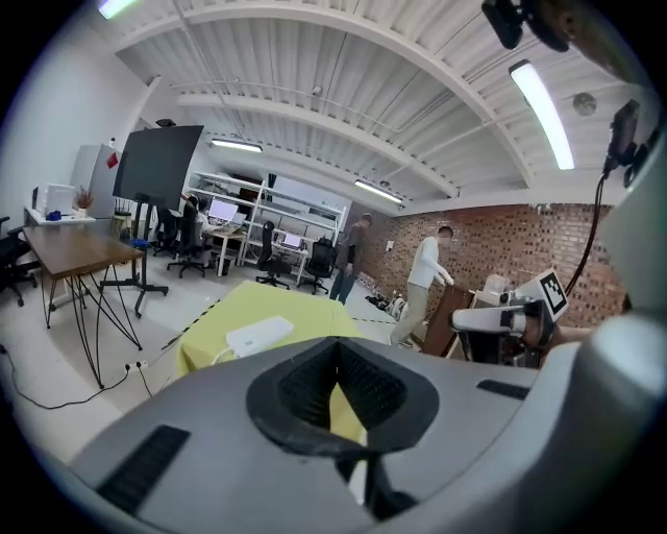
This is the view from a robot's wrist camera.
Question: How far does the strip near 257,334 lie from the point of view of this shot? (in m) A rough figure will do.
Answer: I'd say 0.4 m.

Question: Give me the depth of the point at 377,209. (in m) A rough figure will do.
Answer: The point at 377,209 sits about 4.4 m away.

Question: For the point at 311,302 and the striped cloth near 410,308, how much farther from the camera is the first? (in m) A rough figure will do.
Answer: I'd need a view that shows the striped cloth, and this one doesn't.

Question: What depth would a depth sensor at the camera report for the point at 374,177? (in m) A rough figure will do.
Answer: It's about 3.5 m away.

